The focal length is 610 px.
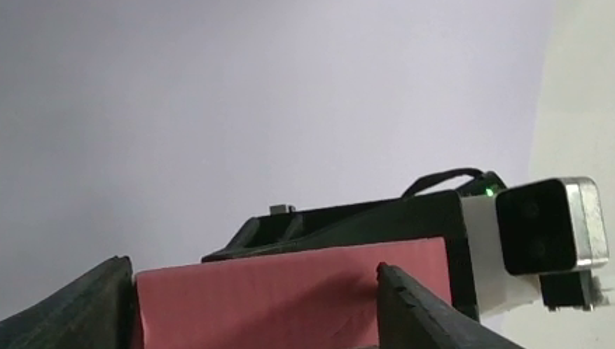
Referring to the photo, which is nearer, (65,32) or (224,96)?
(65,32)

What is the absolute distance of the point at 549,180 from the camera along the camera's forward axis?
0.27 meters

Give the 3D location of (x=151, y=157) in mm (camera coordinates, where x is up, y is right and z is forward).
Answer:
(20, -190, 731)

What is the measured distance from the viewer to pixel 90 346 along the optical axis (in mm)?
111

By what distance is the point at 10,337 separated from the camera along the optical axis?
91mm

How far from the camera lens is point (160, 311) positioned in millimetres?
136

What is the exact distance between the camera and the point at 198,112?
2.422 feet

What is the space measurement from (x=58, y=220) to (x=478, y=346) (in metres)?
0.70

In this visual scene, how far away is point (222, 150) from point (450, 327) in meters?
0.68

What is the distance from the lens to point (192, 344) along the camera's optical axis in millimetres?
138

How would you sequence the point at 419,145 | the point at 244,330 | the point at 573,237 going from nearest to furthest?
1. the point at 244,330
2. the point at 573,237
3. the point at 419,145

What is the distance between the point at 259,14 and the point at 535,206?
0.54 m

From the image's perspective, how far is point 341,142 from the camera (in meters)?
0.82

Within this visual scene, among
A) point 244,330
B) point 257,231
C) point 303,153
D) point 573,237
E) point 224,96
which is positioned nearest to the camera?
point 244,330

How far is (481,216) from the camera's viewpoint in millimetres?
288

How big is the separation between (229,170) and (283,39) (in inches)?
6.94

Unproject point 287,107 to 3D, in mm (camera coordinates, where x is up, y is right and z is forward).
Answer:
(85, -26, 782)

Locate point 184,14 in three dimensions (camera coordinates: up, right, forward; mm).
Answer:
(186, -145, 709)

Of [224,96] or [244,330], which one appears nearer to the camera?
[244,330]

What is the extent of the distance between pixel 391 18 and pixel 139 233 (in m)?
0.43

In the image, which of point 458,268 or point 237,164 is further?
point 237,164

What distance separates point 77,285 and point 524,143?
36.26 inches

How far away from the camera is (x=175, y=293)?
5.44 inches
